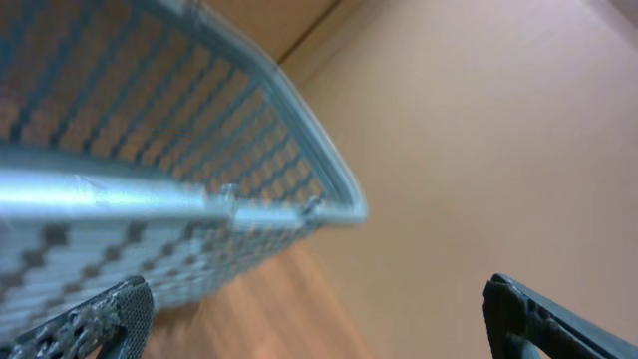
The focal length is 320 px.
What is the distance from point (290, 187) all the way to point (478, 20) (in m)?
0.54

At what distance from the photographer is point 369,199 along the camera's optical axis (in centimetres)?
74.6

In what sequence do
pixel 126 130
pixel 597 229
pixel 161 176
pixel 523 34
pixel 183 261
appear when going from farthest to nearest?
pixel 523 34 → pixel 597 229 → pixel 161 176 → pixel 126 130 → pixel 183 261

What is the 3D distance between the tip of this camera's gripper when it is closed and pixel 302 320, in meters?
0.58

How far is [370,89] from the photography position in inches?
29.50

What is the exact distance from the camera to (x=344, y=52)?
77.8 centimetres

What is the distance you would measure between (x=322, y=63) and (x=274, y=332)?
61.0 centimetres

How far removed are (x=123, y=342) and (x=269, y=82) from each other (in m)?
0.42

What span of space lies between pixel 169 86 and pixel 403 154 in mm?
490

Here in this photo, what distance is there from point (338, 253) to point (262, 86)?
1.507ft

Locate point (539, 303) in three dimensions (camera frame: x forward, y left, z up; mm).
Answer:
(72, -50, -28)

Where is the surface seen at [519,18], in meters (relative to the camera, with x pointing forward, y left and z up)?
(0.624, -0.390, 0.315)

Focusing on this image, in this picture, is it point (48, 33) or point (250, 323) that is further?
point (250, 323)

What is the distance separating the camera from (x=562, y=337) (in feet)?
0.21

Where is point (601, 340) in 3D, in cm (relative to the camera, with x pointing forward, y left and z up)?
(6.1, -5.3, -3.0)

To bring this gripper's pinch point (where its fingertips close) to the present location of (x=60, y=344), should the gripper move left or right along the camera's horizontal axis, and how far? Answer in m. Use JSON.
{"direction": "left", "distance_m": 0.050}

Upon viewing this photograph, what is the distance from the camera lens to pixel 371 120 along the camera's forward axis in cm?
74.7

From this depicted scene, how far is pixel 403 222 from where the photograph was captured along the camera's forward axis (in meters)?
0.71

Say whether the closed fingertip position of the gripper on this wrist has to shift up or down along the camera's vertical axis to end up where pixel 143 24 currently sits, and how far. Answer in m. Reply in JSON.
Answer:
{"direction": "up", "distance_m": 0.189}

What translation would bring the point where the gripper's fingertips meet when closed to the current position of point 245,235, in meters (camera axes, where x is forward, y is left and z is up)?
(0.162, 0.058, -0.011)

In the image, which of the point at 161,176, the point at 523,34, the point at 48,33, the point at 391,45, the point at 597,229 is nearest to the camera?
the point at 48,33

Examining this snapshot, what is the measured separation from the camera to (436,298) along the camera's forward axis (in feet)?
2.23

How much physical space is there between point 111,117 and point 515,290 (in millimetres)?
438

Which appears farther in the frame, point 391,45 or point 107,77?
point 391,45

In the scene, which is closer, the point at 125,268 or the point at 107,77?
the point at 125,268

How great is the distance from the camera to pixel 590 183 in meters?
0.57

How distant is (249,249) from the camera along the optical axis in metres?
0.30
